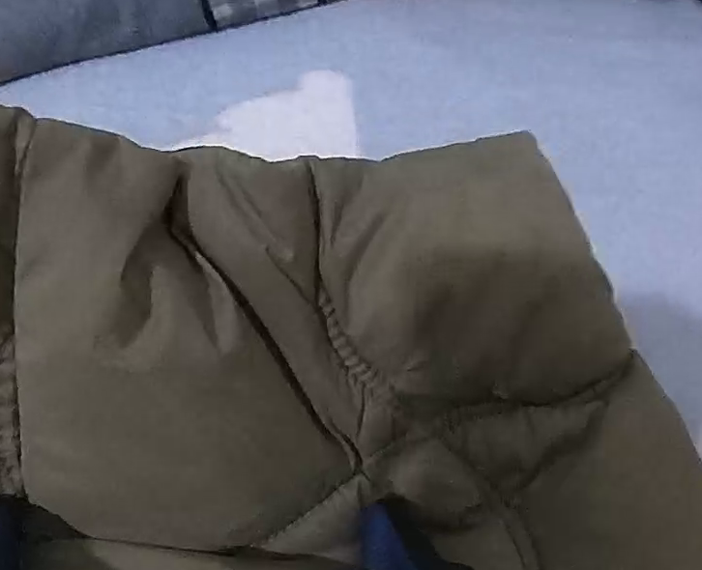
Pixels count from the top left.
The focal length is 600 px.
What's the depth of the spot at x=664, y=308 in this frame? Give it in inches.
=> ~7.3 in
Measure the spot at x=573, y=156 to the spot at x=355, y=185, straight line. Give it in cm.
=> ~14.1 cm
